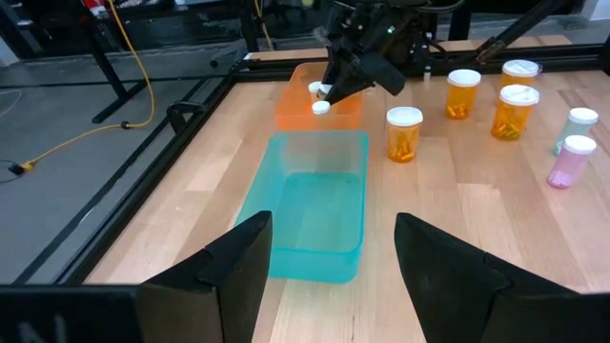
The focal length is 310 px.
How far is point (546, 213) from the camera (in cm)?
34.6
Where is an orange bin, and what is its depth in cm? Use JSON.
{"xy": [295, 117], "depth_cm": 44.8}
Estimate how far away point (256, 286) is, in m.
0.087
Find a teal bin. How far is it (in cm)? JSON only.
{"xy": [308, 187], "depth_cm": 42.6}
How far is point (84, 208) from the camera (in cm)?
171.3
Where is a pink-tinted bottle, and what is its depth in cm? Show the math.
Pixel: (579, 146)
Opposite edges: (558, 188), (584, 136)
Apparent size = √((584 − 558)² + (188 − 136)²) = 58 px
Actual size ≈ 6.6 cm
Depth = focal length × actual size / apparent size = 310 × 6.6 / 58 = 35.3 cm
